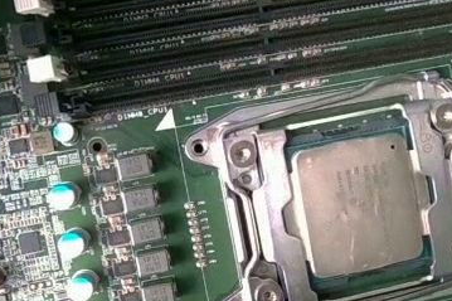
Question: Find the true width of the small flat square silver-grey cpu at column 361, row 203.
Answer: 4.1 centimeters

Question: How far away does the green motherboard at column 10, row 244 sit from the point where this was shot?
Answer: 16.1 centimeters

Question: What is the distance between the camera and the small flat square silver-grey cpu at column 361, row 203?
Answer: 16.3 centimeters

